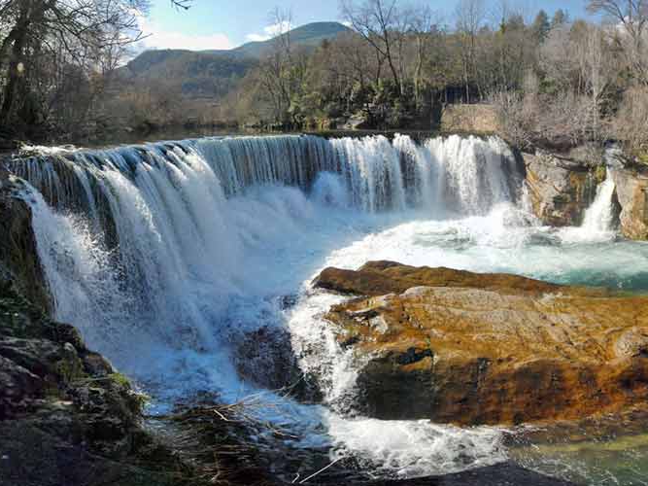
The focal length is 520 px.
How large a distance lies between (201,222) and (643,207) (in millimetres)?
10649

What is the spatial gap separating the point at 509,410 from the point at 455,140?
11.9 m

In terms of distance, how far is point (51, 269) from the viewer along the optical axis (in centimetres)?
642

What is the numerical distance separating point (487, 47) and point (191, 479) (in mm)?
31011

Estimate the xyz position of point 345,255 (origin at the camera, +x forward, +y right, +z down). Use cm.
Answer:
(1145, 47, 27)

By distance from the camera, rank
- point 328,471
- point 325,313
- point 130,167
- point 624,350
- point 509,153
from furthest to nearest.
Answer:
1. point 509,153
2. point 130,167
3. point 325,313
4. point 624,350
5. point 328,471

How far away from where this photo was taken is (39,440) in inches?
98.5

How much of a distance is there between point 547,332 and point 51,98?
38.3 ft

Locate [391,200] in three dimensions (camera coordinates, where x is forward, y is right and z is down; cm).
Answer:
(1570, 201, -127)

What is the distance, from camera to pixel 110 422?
116 inches

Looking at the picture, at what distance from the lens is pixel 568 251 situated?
470 inches

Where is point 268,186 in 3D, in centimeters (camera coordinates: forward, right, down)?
(1391, -147, -151)

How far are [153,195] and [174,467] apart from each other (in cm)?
689

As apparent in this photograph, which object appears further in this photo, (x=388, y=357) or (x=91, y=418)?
(x=388, y=357)

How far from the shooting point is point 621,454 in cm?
461

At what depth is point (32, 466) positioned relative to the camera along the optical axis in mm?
2345

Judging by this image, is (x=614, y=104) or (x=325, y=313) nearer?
(x=325, y=313)

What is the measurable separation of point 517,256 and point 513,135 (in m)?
6.56

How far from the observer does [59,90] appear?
11.9m

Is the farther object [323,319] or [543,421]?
[323,319]

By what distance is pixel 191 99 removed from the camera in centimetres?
4516

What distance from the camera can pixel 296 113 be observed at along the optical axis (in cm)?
3239

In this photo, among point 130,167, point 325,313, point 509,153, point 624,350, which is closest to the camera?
point 624,350
